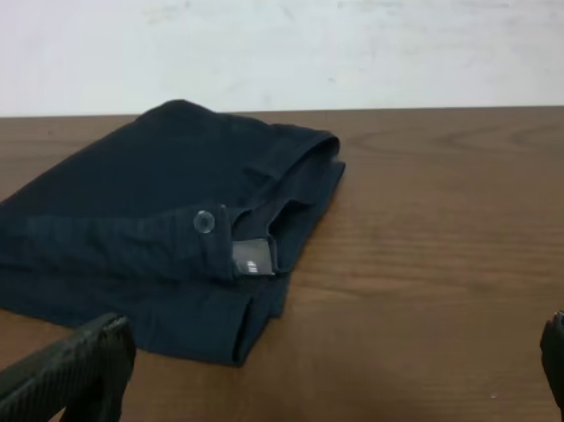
Left or right: which way must the jaws travel to line up with the blue fabric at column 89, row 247? Left.
distance camera the blue fabric
No need to be exact. 30 centimetres.
